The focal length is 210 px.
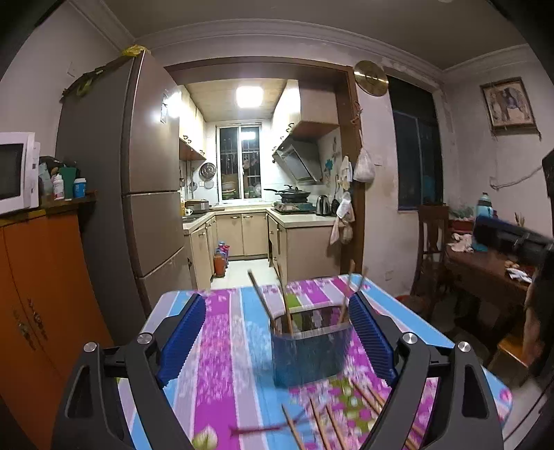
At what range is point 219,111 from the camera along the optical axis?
276.8cm

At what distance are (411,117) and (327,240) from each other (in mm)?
1516

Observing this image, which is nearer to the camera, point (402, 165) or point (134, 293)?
point (134, 293)

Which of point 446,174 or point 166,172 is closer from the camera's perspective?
point 166,172

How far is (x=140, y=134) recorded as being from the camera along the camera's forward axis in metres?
0.707

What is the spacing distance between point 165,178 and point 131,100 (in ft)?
1.575

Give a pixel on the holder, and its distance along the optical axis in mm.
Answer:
[310,356], 302 mm

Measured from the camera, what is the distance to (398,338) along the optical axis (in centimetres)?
7.4

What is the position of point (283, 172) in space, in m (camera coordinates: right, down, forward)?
(0.124, -1.051, 3.457)

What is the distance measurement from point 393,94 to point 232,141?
2720 millimetres

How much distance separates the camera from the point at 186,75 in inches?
48.47

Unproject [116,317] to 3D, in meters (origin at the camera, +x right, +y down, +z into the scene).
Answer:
(-0.782, 0.401, 0.774)

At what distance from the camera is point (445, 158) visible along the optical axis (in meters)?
1.674

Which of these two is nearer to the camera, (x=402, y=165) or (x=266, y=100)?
(x=402, y=165)

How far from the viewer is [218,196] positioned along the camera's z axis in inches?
136.88

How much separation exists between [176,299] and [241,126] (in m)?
3.457

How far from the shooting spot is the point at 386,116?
4.657 ft

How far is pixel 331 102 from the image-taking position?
1.600m
